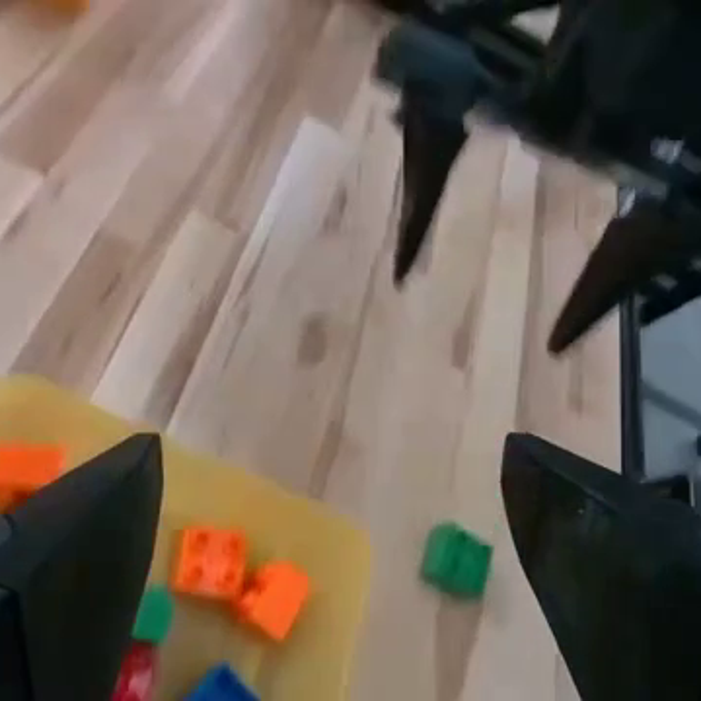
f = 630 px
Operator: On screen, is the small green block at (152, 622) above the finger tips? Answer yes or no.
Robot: No.
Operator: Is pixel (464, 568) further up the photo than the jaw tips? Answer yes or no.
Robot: No.
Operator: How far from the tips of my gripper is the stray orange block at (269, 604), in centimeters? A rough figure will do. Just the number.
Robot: 21
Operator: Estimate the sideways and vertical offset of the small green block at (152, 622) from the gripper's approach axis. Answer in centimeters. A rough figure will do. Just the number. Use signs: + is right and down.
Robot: [-7, 15]
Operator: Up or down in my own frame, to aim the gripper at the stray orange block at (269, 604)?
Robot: down
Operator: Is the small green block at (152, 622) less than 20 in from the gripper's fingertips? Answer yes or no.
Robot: Yes.
